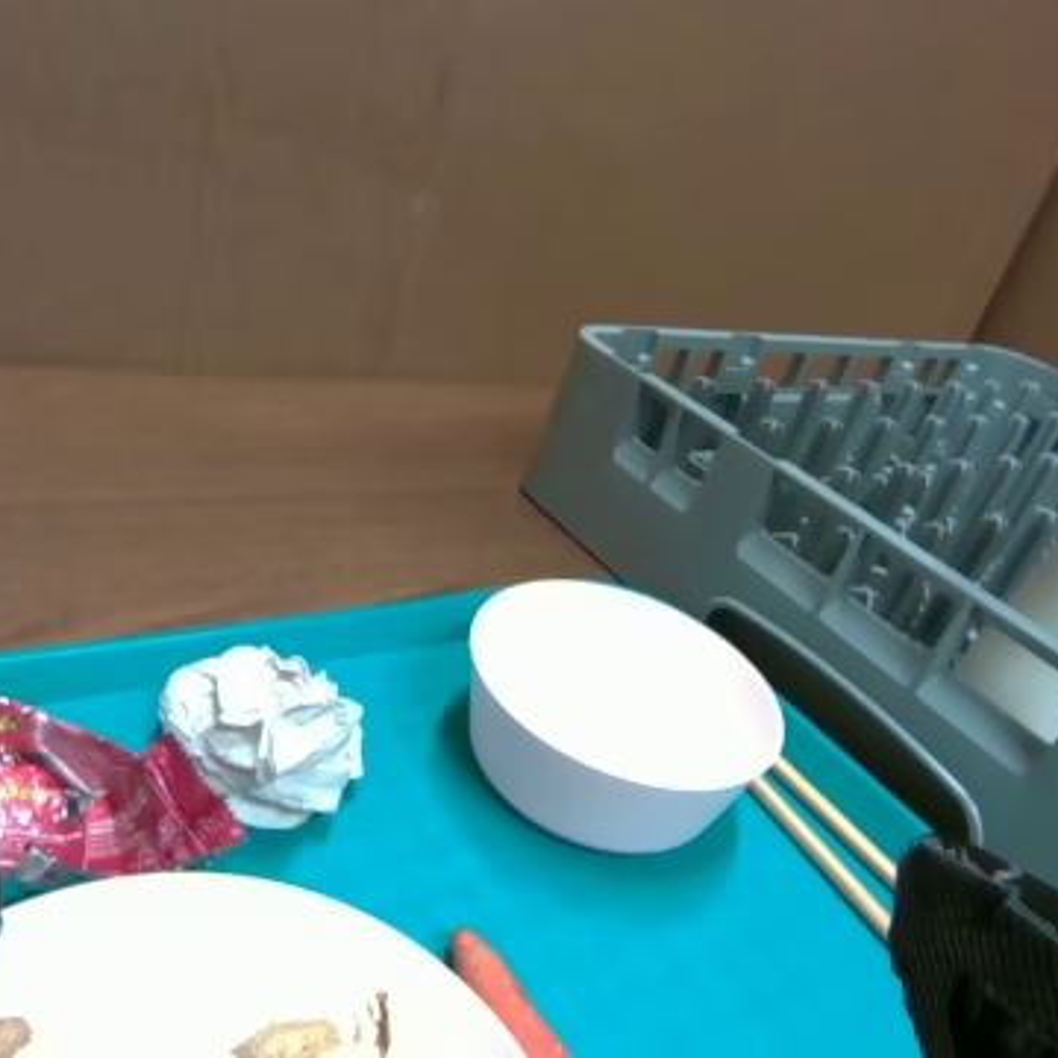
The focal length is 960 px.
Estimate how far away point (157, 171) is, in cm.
55.5
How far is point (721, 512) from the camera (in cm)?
46.3
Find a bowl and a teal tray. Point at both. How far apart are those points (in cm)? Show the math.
Bowl: at (624, 706), depth ≈ 35.0 cm
Teal tray: at (695, 950), depth ≈ 31.2 cm
Offset across the image ≈ 7.5 cm
Depth offset = 35.0 - 31.2 = 3.8 cm
Total distance = sqrt(offset across the image^2 + depth offset^2) = sqrt(7.5^2 + 3.8^2) = 8.4 cm
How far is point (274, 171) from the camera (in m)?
0.58
